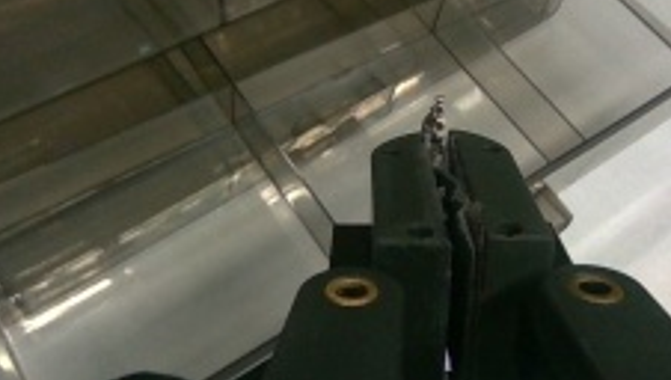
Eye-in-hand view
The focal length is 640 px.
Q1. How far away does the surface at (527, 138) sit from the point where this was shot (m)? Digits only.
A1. 0.232

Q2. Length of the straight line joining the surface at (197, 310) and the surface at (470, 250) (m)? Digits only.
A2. 0.130

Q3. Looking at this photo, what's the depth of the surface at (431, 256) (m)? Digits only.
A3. 0.074

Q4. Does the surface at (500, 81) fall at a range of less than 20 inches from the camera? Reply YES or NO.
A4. YES

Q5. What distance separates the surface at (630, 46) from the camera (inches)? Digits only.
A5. 10.4

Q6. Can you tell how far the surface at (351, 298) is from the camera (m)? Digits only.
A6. 0.070

